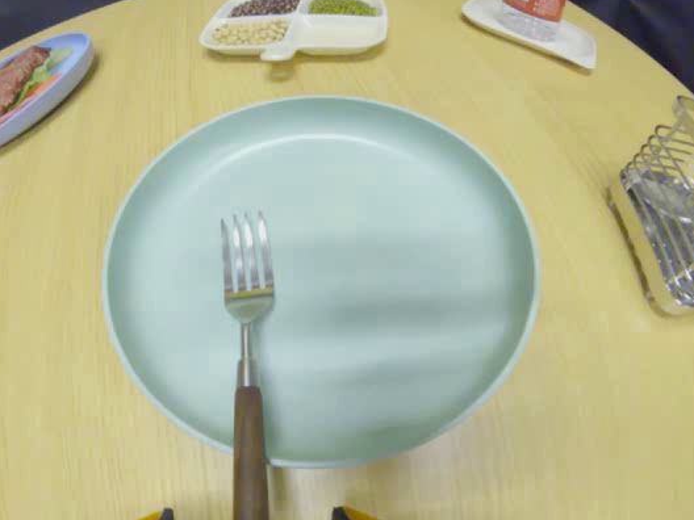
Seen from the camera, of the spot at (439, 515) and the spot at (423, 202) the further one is the spot at (423, 202).
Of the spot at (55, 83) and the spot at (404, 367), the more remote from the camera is the spot at (55, 83).
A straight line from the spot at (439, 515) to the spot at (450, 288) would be 118 millimeters long.
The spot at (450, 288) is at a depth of 197 millimeters.
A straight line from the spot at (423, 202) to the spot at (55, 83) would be 318 millimeters long.
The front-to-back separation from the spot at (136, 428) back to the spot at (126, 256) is 26 millimeters.
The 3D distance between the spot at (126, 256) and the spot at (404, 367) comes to 145 millimeters.
